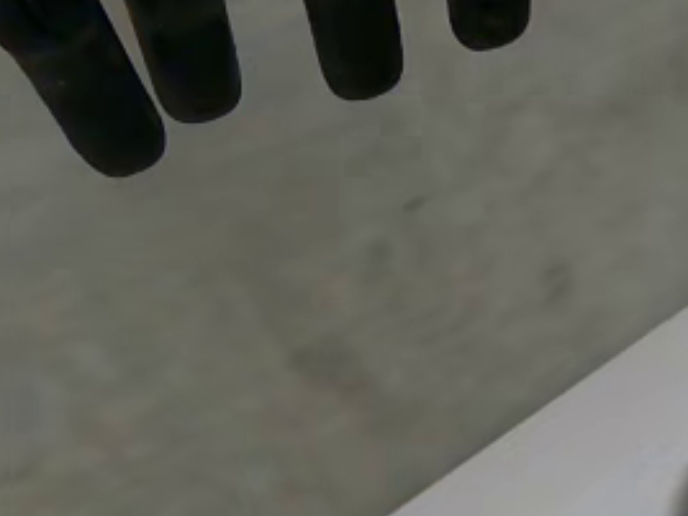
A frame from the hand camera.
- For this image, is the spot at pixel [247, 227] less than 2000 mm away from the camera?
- yes
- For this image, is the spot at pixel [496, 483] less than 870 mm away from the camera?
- yes
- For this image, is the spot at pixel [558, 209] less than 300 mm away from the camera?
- no
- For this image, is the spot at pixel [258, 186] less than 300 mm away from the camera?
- no
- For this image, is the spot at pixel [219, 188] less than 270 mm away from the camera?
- no
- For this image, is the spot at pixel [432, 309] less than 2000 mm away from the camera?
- yes
